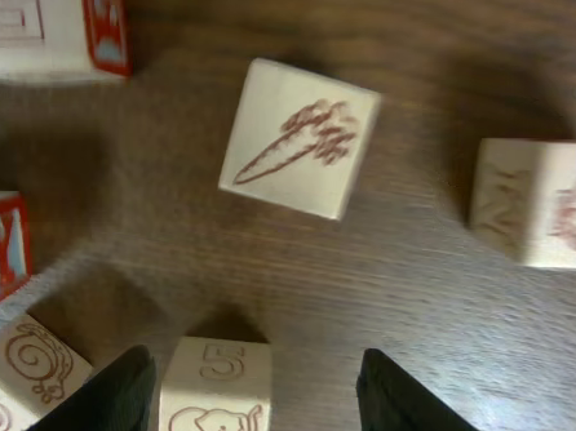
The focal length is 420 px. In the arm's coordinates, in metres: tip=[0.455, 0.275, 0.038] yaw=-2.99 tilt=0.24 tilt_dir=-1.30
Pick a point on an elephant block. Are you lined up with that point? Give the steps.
Elephant block: pixel (215, 398)
Spot straight below the gripper: (257, 295)
Error right in the picture ≈ -0.011 m
Error up in the picture ≈ -0.018 m
Picture right, in the arm's axes = (cos(yaw), sin(yaw)) = (cos(-2.99), sin(-2.99)) = (-0.989, -0.151)
Picture up, in the arm's axes = (-sin(yaw), cos(yaw)) = (0.151, -0.989)
Move = error right · picture right + error up · picture up = -0.011 · (-0.989, -0.151) + (-0.018) · (0.151, -0.989) = (0.008, 0.019) m
New position = tip + move = (0.455, 0.275) + (0.008, 0.019) = (0.463, 0.294) m
Distance to move = √(0.008² + 0.019²) = 0.021 m
Lined up (within 0.02 m)? 0.021 ≥ 0.02, so no
